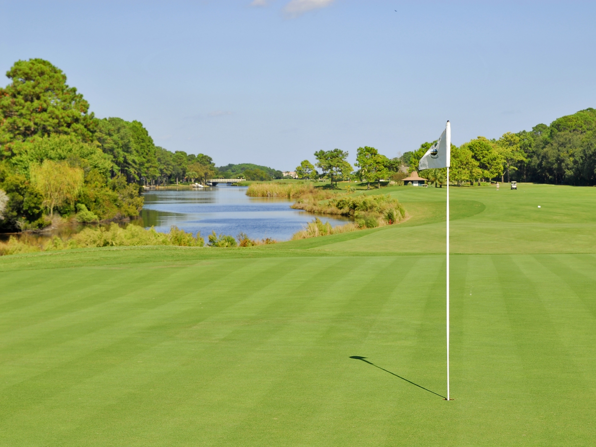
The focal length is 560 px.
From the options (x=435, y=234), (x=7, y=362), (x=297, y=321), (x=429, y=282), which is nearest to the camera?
(x=7, y=362)

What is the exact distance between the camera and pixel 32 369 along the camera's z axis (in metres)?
8.62

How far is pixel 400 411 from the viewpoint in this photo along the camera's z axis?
673cm

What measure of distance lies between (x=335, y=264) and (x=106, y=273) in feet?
24.4

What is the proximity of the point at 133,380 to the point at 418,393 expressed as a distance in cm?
399

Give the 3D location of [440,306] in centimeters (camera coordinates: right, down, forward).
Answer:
(312, 181, 1226)

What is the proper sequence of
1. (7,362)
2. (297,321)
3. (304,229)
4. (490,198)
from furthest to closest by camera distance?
(490,198), (304,229), (297,321), (7,362)

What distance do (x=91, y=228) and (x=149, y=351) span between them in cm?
4632

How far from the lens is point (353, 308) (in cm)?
1230

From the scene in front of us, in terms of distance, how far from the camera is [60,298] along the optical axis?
47.2ft

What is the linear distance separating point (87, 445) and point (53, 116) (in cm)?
7982

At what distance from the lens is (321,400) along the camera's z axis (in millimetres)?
7121

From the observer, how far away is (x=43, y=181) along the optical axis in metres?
53.6

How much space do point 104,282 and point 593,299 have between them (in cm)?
1283

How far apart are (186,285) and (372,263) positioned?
6408 millimetres

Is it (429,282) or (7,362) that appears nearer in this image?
(7,362)

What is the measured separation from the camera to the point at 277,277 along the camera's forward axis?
16.2 meters

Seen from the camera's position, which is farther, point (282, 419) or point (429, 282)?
point (429, 282)

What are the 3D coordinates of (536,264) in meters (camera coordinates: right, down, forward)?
(7.49, 1.28, 17.61)

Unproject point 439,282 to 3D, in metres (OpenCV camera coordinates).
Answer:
(3.74, 1.56, 14.84)

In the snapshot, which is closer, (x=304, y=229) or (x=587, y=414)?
(x=587, y=414)

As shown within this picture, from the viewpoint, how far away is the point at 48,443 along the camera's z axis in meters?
6.00

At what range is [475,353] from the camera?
29.7 feet
